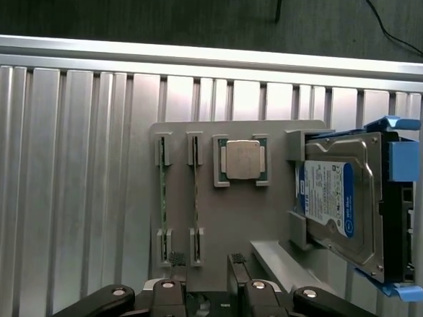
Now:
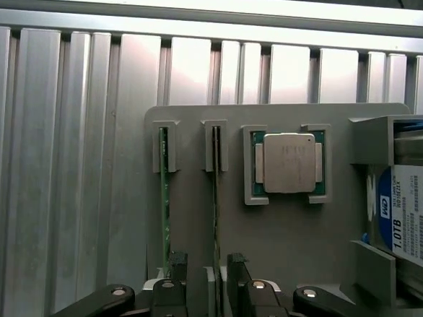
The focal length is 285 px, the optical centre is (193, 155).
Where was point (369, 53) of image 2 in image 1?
[300, 85]
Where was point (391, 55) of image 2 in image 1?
[315, 87]
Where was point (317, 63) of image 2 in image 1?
[265, 92]
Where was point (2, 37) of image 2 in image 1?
[55, 76]
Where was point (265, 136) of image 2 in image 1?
[227, 142]
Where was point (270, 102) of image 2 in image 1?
[232, 119]
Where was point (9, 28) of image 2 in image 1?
[59, 70]
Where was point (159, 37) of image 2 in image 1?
[158, 76]
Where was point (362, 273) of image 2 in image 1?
[292, 231]
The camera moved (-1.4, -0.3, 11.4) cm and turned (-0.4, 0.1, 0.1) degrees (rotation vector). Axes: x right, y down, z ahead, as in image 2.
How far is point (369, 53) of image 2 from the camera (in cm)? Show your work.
In image 1: (300, 85)
Lens distortion: small
Without the rotation = (300, 85) rotated by (0.4, -0.1, -0.1) degrees = (299, 83)
Disparity in x = 299 - 369 = -70 px
Pixels from centre = 299 - 193 = 106 px
Depth = (focal length · move right - pixels from centre · move ahead) / disparity = (285 · (-1.4) - 106 · 11.4) / (-70) = (-399 - 1208.4) / (-70) = -1607.4 / (-70) = 23.0 cm
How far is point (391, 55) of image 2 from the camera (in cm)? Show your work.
In image 1: (315, 87)
Lens distortion: small
Without the rotation = (315, 87) rotated by (0.4, -0.1, -0.1) degrees = (314, 85)
Disparity in x = 314 - 391 = -77 px
Pixels from centre = 314 - 193 = 121 px
Depth = (focal length · move right - pixels from centre · move ahead) / disparity = (285 · (-1.4) - 121 · 11.4) / (-77) = (-399 - 1379.4) / (-77) = -1778.4 / (-77) = 23.1 cm
